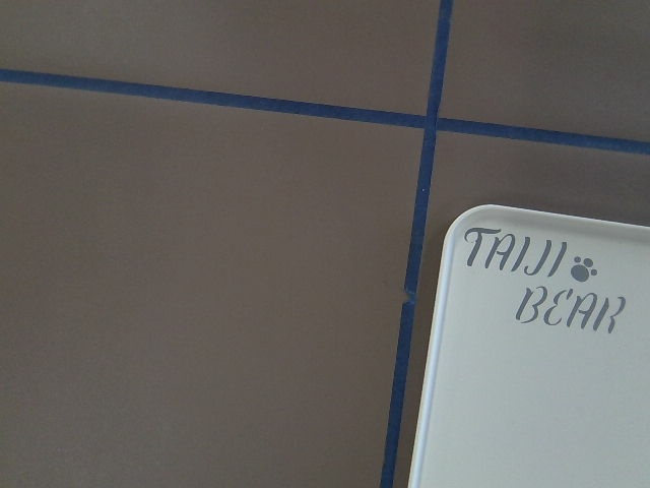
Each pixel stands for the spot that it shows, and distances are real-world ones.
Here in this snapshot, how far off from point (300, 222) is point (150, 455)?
22.2 cm

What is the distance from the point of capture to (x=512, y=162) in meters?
0.36

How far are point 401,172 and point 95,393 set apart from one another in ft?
0.99

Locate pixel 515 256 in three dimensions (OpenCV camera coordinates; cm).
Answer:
(14.7, 0.8, 36.5)

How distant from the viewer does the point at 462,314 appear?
0.37m

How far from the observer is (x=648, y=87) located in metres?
0.36

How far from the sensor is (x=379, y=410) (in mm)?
372

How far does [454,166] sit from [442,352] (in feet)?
0.47

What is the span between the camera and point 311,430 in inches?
14.72

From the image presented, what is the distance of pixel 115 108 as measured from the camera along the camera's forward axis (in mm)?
374

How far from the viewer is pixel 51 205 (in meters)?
0.38

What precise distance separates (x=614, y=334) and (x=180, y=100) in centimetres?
38.5

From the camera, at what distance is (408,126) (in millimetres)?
367

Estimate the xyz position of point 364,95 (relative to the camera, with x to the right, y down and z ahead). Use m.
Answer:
(0.030, -0.118, 0.368)

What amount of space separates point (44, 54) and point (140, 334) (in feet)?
0.78

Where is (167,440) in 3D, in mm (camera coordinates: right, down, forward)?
(-127, 155, 378)

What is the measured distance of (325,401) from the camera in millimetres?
373

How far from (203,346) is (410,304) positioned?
16.7cm
